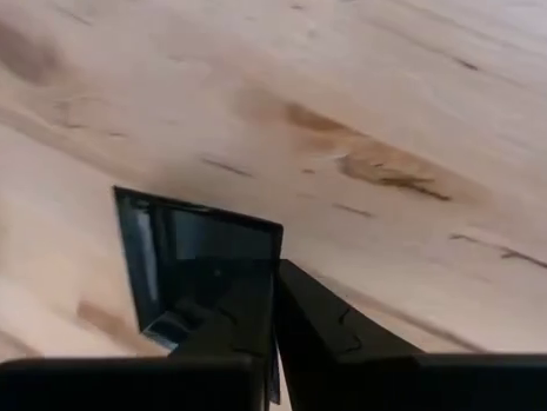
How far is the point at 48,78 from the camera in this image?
124 mm

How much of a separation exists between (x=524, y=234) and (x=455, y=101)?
39 mm

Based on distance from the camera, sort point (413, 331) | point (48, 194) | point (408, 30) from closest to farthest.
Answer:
1. point (408, 30)
2. point (413, 331)
3. point (48, 194)

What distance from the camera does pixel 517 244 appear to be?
10.4 cm

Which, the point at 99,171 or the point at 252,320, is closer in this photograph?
the point at 252,320

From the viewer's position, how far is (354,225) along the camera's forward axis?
115 millimetres

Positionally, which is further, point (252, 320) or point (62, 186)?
point (62, 186)

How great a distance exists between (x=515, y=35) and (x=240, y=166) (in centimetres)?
7.4

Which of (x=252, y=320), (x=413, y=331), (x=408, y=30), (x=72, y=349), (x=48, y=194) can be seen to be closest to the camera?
(x=252, y=320)

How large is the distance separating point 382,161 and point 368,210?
0.015 meters

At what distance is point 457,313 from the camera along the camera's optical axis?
4.59 inches

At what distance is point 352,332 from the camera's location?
0.213 feet

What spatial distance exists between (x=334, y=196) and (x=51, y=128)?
104mm

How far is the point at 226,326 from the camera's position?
0.216ft

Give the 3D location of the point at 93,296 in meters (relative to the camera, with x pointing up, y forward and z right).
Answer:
(-0.040, 0.161, -0.079)

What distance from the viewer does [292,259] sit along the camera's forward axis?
12.5 cm

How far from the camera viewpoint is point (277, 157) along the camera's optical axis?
113mm

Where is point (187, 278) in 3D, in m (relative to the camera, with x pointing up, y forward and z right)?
(-0.026, 0.131, -0.030)

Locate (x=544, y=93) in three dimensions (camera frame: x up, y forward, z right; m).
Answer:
(0.025, 0.091, 0.060)

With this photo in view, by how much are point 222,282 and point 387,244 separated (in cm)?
5.4

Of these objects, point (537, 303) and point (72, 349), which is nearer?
point (537, 303)

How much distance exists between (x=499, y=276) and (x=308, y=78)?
0.245 ft

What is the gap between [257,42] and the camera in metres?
0.103
